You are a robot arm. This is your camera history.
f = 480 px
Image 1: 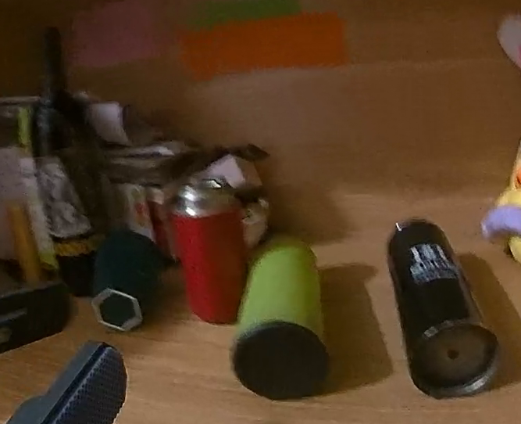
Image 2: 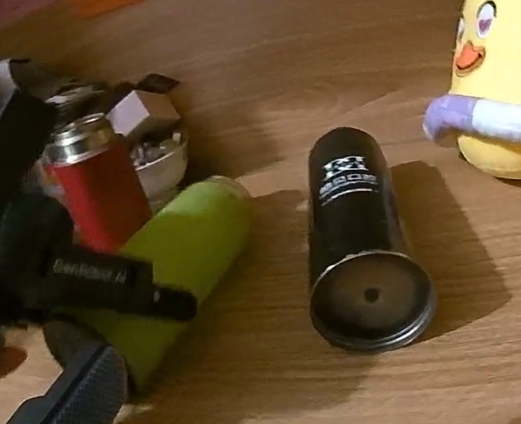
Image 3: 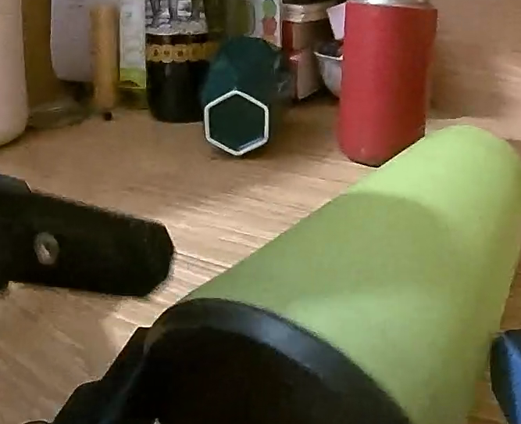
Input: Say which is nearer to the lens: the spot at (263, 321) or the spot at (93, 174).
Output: the spot at (263, 321)
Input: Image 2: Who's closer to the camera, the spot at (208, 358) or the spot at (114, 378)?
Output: the spot at (114, 378)
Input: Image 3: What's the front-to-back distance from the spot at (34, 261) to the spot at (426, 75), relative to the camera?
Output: approximately 0.207 m
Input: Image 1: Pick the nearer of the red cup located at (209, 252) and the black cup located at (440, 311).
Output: the black cup
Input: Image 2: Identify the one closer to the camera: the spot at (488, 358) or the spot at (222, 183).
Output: the spot at (488, 358)
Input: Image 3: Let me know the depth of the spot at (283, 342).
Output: approximately 0.074 m
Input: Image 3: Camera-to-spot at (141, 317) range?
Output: approximately 0.174 m
